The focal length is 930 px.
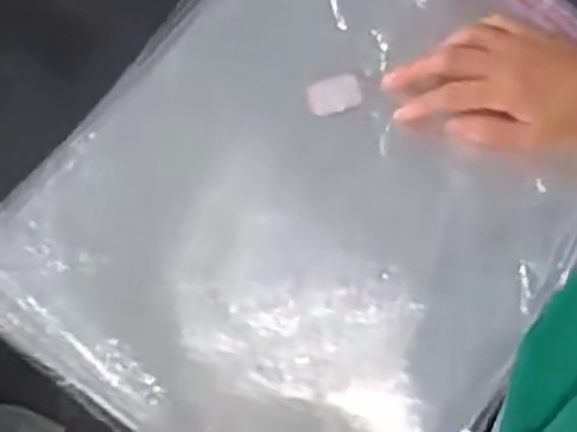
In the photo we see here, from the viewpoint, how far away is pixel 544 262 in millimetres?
589

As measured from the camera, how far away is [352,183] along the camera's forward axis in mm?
622

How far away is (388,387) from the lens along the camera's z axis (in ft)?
1.895

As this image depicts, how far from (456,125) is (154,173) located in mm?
200

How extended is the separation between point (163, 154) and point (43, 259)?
9.9cm

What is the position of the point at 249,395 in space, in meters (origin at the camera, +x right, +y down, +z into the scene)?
(-0.024, 0.112, 0.584)

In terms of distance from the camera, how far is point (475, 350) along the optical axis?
1.896ft

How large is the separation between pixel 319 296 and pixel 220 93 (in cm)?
15.0

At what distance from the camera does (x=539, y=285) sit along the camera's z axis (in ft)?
1.915

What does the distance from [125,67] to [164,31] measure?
0.037m

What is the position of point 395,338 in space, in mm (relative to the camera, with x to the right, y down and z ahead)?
(68, 77, 585)

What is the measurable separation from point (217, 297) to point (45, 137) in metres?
0.173

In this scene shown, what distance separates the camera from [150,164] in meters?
0.605

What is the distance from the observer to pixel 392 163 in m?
0.626

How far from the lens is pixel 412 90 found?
2.068 feet

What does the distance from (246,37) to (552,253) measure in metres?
0.247

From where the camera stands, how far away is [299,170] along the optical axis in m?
0.622

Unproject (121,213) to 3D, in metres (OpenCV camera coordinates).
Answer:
(-0.106, -0.002, 0.601)
